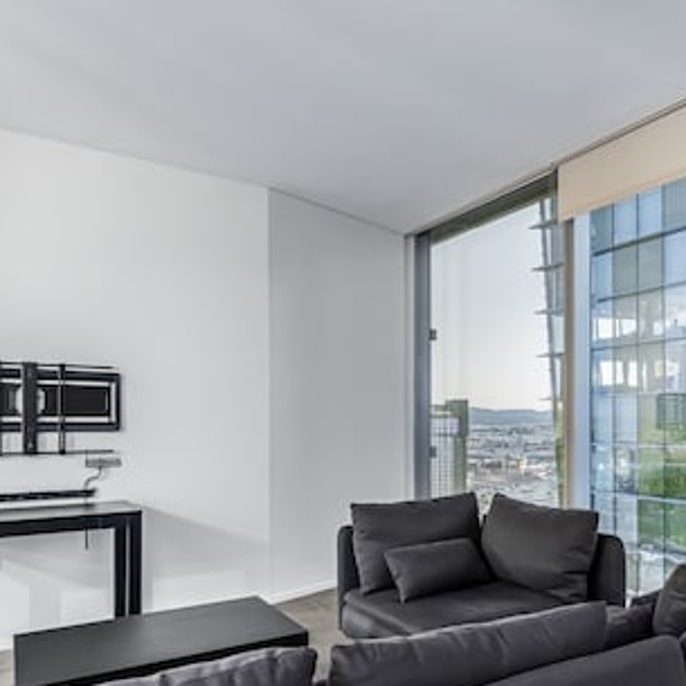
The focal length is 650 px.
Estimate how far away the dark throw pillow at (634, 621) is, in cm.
169.8
